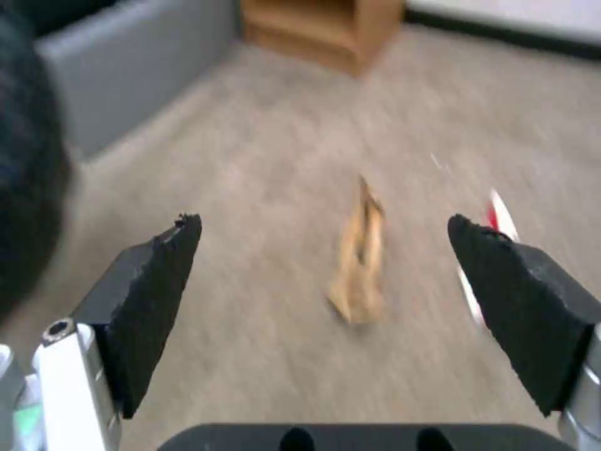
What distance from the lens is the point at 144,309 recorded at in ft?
0.27

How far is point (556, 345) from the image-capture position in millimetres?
75

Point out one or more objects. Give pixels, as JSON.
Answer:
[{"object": "tan paper scrap", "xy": [360, 263]}]

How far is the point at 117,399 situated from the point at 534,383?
0.11 meters

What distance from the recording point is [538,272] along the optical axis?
0.08 m

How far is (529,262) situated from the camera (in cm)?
8.5

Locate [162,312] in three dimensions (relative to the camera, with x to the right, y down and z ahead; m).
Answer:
(-0.042, 0.019, 0.092)

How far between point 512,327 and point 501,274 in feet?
0.04

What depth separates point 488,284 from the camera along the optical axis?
0.10m

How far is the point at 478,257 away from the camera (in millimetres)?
102

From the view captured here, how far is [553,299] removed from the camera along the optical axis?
75mm

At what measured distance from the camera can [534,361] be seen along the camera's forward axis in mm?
82

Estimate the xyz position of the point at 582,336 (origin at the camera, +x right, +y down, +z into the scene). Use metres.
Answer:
(0.064, 0.018, 0.069)

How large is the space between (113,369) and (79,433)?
0.02 m
